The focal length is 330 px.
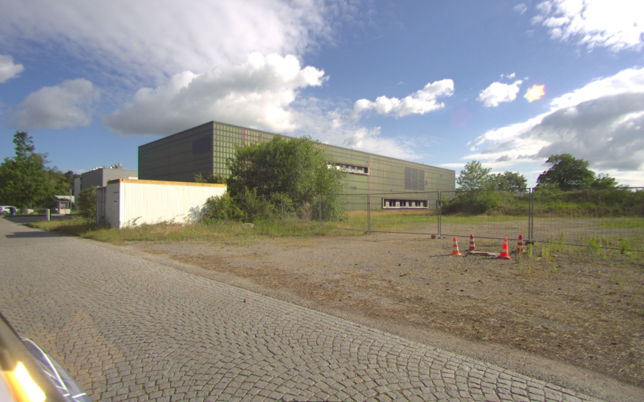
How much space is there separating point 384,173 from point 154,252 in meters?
53.3

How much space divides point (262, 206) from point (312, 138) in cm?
849

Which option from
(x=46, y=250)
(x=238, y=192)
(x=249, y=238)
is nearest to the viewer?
(x=46, y=250)

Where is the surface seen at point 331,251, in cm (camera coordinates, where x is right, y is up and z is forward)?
(45, -158, 1065)

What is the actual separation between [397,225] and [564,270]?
45.2 ft

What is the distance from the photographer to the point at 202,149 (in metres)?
37.9

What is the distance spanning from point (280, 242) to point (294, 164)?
12468 mm

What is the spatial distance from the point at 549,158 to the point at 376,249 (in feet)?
276

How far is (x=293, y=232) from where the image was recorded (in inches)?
671

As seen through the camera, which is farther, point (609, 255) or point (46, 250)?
point (46, 250)

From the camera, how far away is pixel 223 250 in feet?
35.6

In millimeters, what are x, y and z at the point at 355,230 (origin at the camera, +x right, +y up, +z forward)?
(2046, -1602, 17975)

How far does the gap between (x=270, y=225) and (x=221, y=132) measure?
21.6m

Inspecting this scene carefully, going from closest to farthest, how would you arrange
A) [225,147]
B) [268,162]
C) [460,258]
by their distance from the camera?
[460,258]
[268,162]
[225,147]

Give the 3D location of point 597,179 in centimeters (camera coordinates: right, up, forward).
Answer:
(5226, 378, 6232)

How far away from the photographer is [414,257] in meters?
9.12

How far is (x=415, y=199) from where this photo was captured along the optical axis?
224 feet

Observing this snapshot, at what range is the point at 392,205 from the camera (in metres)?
62.8

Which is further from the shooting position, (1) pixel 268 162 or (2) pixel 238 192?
(1) pixel 268 162

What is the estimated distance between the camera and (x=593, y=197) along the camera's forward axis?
52.6 metres

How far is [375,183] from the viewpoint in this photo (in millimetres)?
58548

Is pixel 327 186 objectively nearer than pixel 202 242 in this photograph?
No

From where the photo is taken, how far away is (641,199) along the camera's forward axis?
5134 cm
